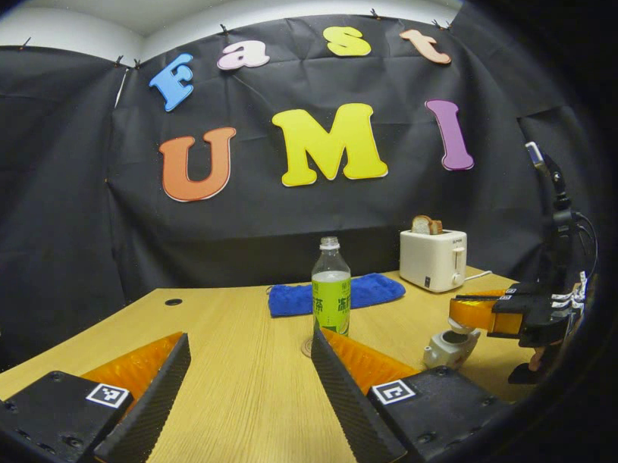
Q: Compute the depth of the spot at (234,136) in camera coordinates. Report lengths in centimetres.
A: 71.1 centimetres
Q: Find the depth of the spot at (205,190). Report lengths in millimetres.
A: 708 millimetres
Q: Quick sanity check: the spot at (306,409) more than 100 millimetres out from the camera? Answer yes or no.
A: Yes
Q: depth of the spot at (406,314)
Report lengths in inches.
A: 17.9 inches
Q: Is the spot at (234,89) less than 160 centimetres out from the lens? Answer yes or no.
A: Yes
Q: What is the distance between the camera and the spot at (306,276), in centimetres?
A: 73.5 centimetres
